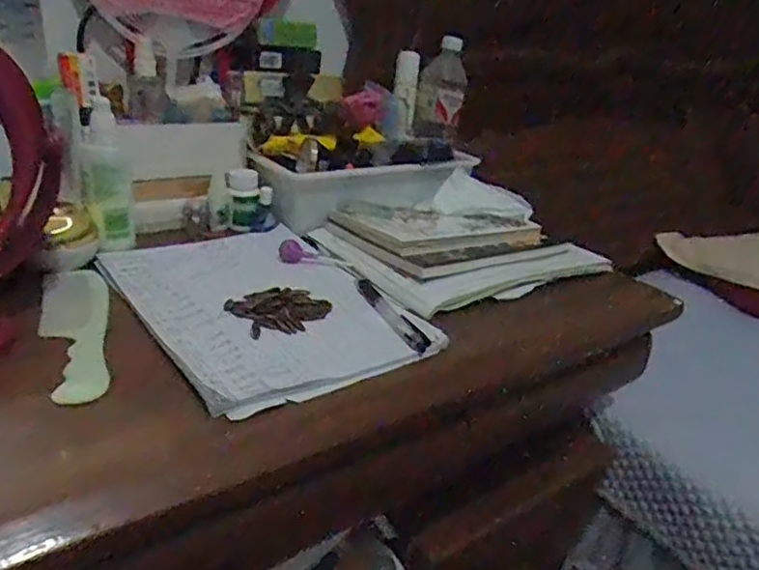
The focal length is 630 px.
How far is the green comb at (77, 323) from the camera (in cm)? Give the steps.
Edge pixels: (73, 270), (74, 404)
Real size: about 10.8 cm
Size in the image = sqrt((74 - 73)^2 + (404 - 270)^2) = 134 px
Distance = focal length * real size / size in the image = 630 * 10.8 / 134 = 50.8 cm
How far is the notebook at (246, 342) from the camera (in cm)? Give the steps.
Edge pixels: (96, 262), (447, 342)
Real size: about 33.2 cm
Size in the image = sqrt((447 - 96)^2 + (342 - 262)^2) = 360 px
Distance = focal length * real size / size in the image = 630 * 33.2 / 360 = 58.1 cm
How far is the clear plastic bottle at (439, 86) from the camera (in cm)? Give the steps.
Edge pixels: (450, 34), (434, 137)
Real size: about 15.3 cm
Size in the image = sqrt((450 - 434)^2 + (137 - 34)^2) = 104 px
Distance = focal length * real size / size in the image = 630 * 15.3 / 104 = 92.7 cm
